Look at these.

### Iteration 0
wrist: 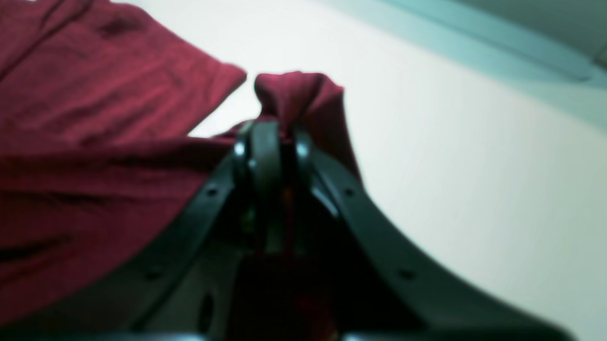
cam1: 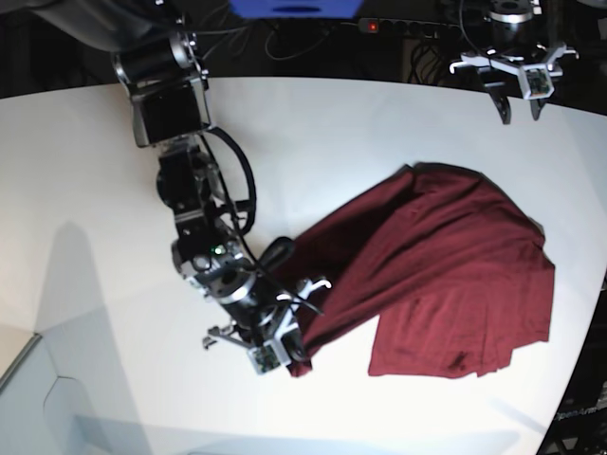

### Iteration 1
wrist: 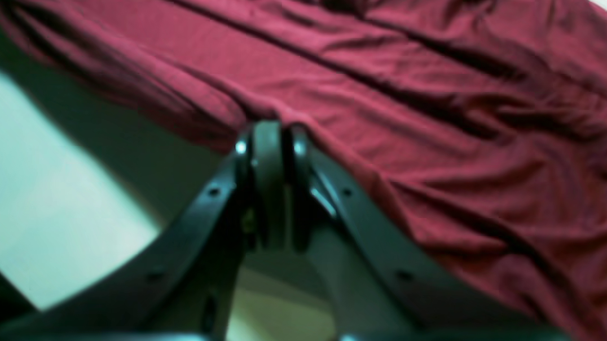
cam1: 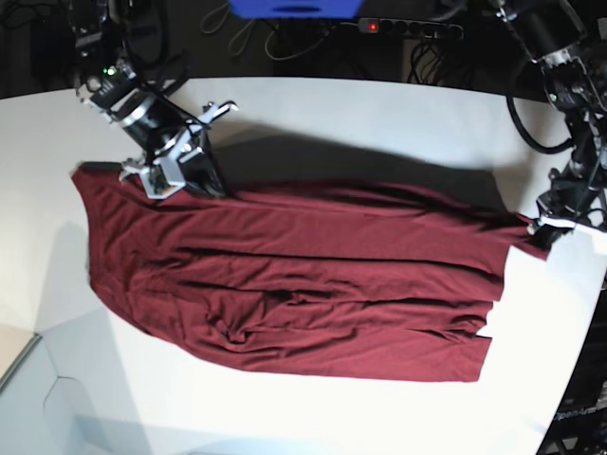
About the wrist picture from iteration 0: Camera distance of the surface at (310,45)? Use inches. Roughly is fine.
15 inches
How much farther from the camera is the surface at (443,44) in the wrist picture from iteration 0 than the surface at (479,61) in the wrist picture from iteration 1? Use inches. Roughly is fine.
6 inches
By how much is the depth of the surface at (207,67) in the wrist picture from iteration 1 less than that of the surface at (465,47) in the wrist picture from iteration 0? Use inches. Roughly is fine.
5 inches
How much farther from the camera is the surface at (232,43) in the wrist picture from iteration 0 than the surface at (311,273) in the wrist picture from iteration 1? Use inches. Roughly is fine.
6 inches
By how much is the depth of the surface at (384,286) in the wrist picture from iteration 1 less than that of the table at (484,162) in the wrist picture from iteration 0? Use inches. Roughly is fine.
10 inches
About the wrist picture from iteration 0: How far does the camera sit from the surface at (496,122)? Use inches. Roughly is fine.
14 inches
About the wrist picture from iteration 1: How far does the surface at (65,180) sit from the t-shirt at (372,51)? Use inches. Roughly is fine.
11 inches
